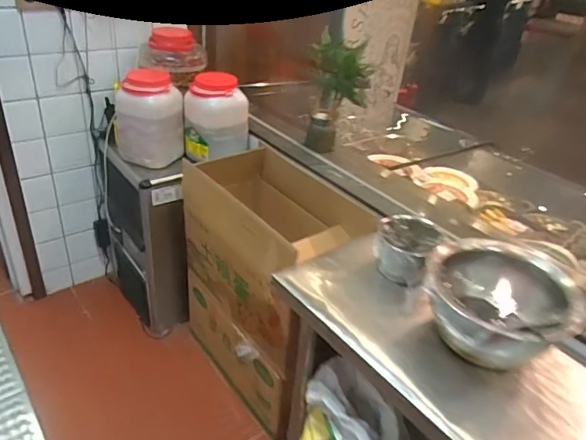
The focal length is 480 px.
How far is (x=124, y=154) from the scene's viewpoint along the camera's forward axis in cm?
172.5

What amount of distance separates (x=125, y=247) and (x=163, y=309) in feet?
0.993

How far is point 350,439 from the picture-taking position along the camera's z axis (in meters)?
1.123

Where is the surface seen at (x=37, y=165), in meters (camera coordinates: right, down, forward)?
(-1.016, -0.216, 1.890)

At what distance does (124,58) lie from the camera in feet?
6.340

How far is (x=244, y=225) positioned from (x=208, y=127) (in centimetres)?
53.2

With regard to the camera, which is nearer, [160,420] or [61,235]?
[160,420]

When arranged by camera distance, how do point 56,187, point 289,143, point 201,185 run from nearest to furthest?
point 201,185 < point 289,143 < point 56,187

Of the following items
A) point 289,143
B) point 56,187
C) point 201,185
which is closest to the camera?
point 201,185

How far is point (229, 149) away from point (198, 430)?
982 mm

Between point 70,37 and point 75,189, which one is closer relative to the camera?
point 70,37

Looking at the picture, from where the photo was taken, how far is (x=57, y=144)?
6.220 ft

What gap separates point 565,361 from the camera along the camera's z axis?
95.8cm

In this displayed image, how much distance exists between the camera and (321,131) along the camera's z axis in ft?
5.536

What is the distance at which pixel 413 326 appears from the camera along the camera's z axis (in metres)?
1.030

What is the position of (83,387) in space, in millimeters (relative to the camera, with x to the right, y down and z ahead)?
(-746, 597, 1695)

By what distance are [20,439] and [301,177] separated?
122.5cm

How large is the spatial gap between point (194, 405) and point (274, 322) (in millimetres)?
525

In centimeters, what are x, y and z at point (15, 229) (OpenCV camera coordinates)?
(-112.4, 3.9, 192.6)

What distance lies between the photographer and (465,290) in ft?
3.391

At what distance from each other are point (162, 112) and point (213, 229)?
1.625 ft

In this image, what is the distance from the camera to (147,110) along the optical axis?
1645 mm

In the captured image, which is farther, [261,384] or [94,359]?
[94,359]
